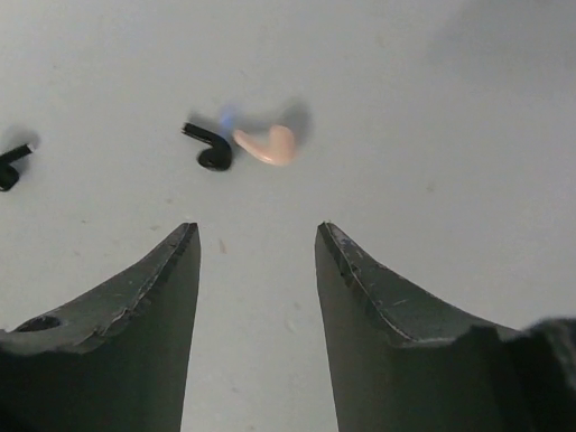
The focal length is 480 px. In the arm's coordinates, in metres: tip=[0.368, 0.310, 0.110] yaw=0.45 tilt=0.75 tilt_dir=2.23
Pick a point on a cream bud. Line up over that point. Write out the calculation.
Cream bud: at (270, 143)
Spot straight below the gripper: (293, 184)
Gap right in the image ≈ -0.011 m
Gap up in the image ≈ 0.021 m
Image right, in the arm's axes = (cos(yaw), sin(yaw)) = (cos(0.45), sin(0.45)) = (0.900, 0.435)
Image up, in the arm's axes = (-sin(yaw), cos(yaw)) = (-0.435, 0.900)
Move = gap right · image right + gap up · image up = -0.011 · (0.900, 0.435) + 0.021 · (-0.435, 0.900) = (-0.019, 0.014) m
Goal = tip + move = (0.368, 0.310) + (-0.019, 0.014) = (0.349, 0.324) m
Distance to move = √((-0.019)² + 0.014²) = 0.024 m
Lined up to begin with (within 0.02 m)? 0.024 ≥ 0.02, so no
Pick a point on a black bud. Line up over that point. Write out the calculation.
Black bud: at (215, 151)
Spot straight below the gripper: (293, 184)
Gap right in the image ≈ -0.037 m
Gap up in the image ≈ 0.017 m
Image right, in the arm's axes = (cos(yaw), sin(yaw)) = (cos(0.45), sin(0.45)) = (0.900, 0.435)
Image up, in the arm's axes = (-sin(yaw), cos(yaw)) = (-0.435, 0.900)
Move = gap right · image right + gap up · image up = -0.037 · (0.900, 0.435) + 0.017 · (-0.435, 0.900) = (-0.041, -0.001) m
Goal = tip + move = (0.368, 0.310) + (-0.041, -0.001) = (0.327, 0.309) m
Distance to move = √((-0.041)² + (-0.001)²) = 0.041 m
Lined up to begin with (within 0.02 m)? 0.041 ≥ 0.02, so no
